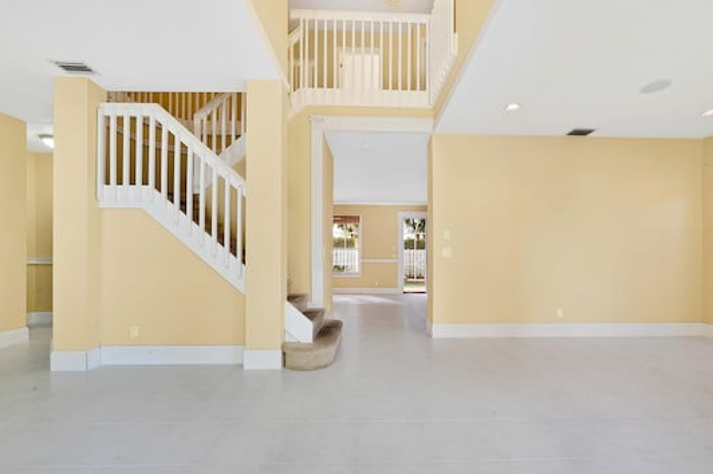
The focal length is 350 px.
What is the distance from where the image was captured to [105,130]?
12.1 feet

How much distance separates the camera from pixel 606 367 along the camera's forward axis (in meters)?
3.08

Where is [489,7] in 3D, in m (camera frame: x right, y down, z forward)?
(0.86, -1.45, 2.19)

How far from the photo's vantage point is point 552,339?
163 inches

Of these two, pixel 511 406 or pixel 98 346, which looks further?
pixel 98 346

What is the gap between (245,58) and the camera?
2966mm

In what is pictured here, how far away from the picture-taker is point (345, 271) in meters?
10.2

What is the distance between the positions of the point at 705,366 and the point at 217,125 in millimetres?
6202

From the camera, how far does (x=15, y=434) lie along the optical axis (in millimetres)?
2155

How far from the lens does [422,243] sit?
11750 millimetres

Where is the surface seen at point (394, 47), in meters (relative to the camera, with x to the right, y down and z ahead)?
(0.66, -3.11, 5.77)

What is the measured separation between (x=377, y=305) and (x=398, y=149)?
3.60 m

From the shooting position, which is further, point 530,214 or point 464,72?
point 530,214

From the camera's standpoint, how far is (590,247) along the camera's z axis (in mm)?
4344

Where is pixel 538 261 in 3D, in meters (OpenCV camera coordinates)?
(2.41, 0.33, 4.37)

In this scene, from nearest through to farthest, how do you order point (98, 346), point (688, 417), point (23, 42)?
point (688, 417) < point (23, 42) < point (98, 346)

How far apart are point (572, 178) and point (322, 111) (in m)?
3.42

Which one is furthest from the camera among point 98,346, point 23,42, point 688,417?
point 98,346

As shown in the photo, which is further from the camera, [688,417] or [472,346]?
[472,346]

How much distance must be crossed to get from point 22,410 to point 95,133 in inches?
95.7

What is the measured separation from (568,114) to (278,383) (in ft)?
13.2

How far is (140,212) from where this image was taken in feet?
11.6

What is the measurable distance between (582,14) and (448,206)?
2598 millimetres
